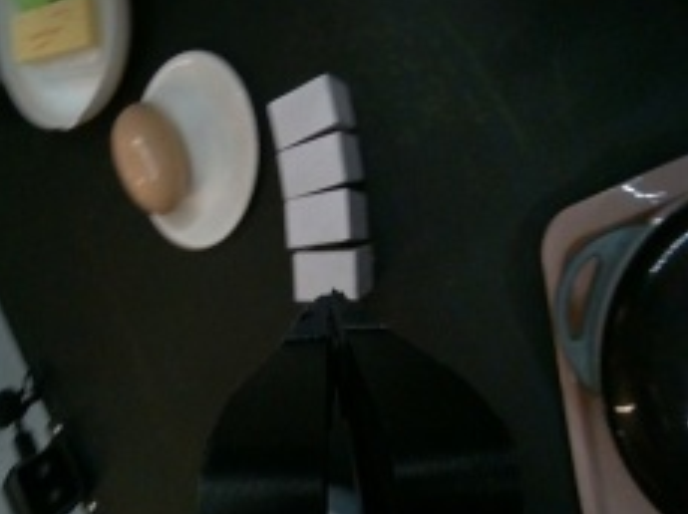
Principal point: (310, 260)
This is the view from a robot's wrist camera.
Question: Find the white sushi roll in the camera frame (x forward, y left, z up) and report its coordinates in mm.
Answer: (272, -5, 41)

